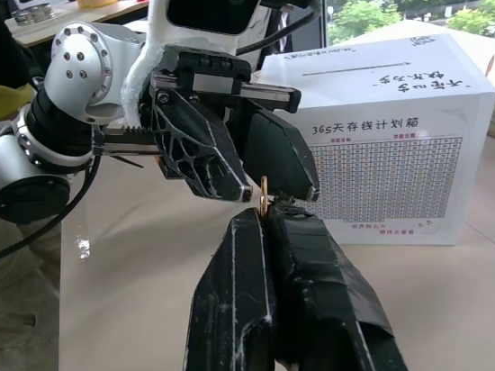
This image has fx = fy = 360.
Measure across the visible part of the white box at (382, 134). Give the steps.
Actual size ≈ 17.6 cm
Edges: (372, 43), (395, 244)
Apparent size = √((395 - 372)² + (244 - 43)²) = 202 px
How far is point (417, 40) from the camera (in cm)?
30.5
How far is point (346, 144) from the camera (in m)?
0.255
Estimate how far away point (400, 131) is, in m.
0.242
